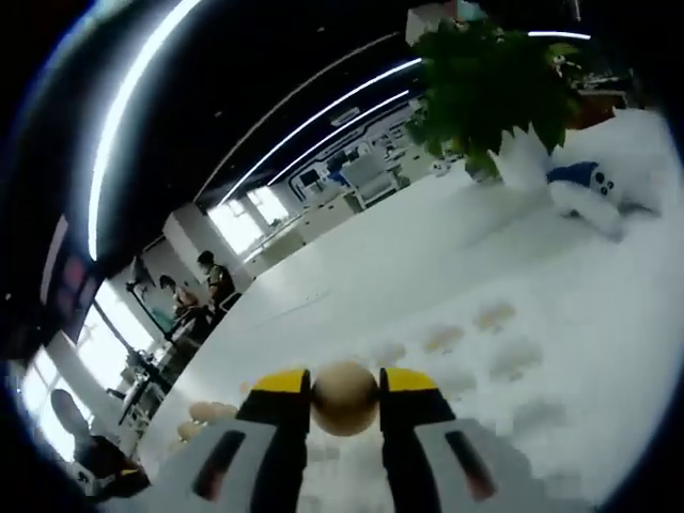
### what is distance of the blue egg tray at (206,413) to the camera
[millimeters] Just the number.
242

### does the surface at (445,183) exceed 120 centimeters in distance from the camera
no

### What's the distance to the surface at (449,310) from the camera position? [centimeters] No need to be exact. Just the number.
19

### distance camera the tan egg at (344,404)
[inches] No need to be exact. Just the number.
3

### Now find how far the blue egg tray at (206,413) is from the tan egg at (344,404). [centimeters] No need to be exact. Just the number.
31

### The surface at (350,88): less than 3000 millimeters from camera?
no

